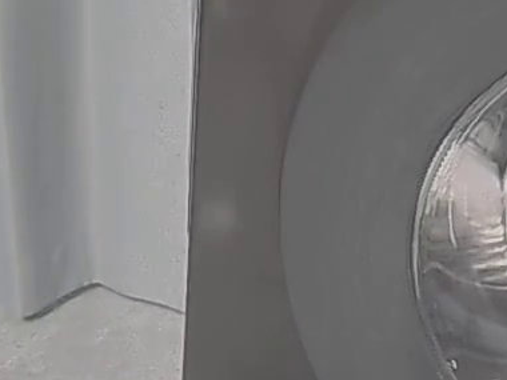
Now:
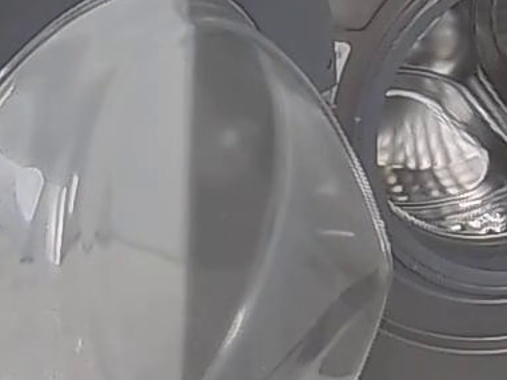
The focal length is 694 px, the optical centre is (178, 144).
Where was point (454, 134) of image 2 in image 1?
[484, 169]
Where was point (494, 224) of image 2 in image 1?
out of view
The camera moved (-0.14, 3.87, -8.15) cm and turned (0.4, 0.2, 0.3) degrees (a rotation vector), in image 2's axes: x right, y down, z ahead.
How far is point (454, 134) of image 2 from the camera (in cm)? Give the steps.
Match in image 1: (484, 169)
Lens distortion: too large to triangulate
Depth by eye: about 85.5 cm
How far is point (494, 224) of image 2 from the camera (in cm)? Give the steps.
Match in image 1: out of view, so can't triangulate
Depth by eye: about 69.4 cm
